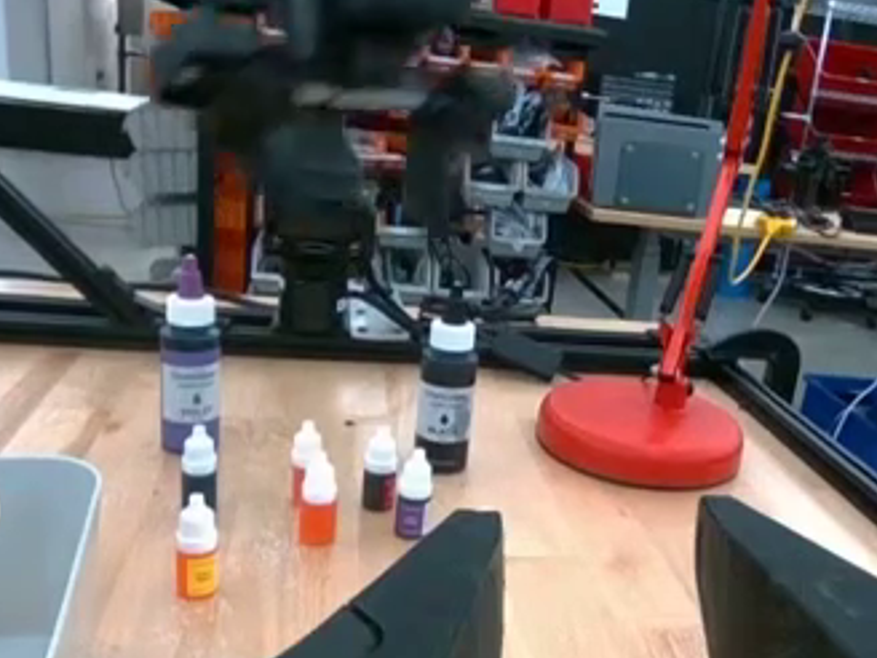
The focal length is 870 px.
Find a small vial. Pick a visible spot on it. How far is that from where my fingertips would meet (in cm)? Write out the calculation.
Where the fingertips would meet: pixel (601, 534), depth ≈ 10.9 cm
Small vial: pixel (319, 493), depth ≈ 44.3 cm
Forward = object depth - fingertip depth = 44.3 - 10.9 = 33.4 cm
Right of the fingertips ≈ -11.2 cm
Down from the fingertips ≈ 3.6 cm
Distance = sqrt(forward^2 + right^2 + down^2) = sqrt(33.4^2 + (-11.2)^2 + 3.6^2) = 35.4 cm
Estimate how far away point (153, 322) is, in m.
0.69
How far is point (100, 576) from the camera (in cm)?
39.6
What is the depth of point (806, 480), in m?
0.61
